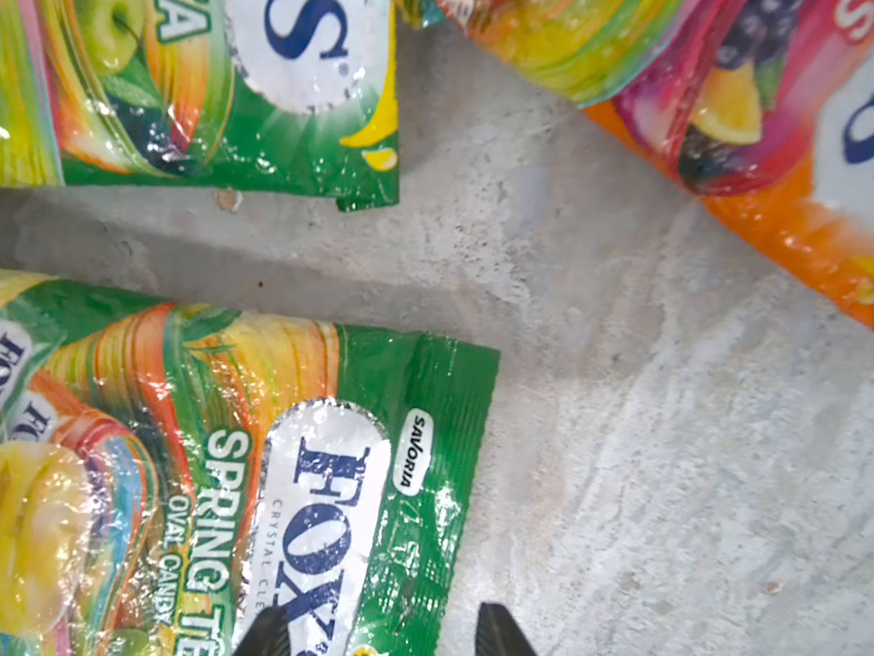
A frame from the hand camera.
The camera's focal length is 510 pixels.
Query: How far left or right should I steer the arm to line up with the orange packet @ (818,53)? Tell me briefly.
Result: I'd say 9.9 centimetres to the right.
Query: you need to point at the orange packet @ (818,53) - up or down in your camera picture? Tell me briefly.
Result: Up in the wrist-cam view.
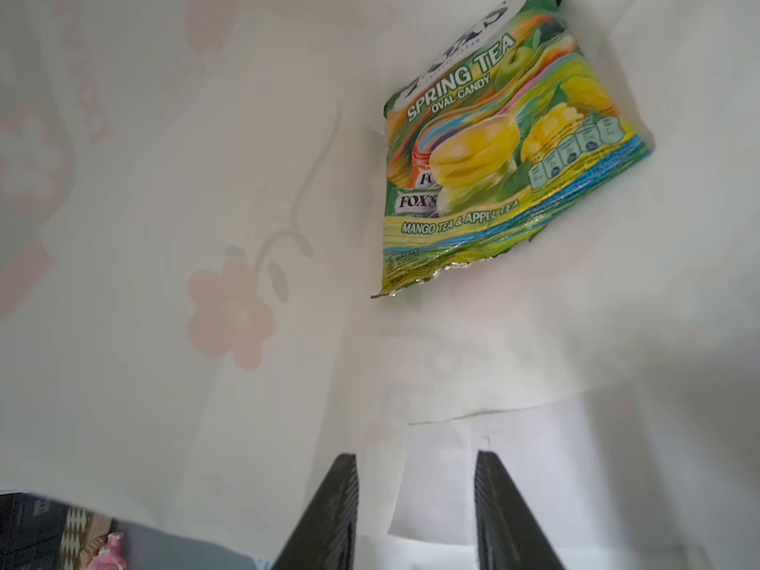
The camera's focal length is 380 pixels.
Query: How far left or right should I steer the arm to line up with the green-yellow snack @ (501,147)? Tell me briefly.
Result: I'd say 4.9 centimetres to the right.
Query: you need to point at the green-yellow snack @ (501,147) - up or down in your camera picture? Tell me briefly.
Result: Up in the wrist-cam view.
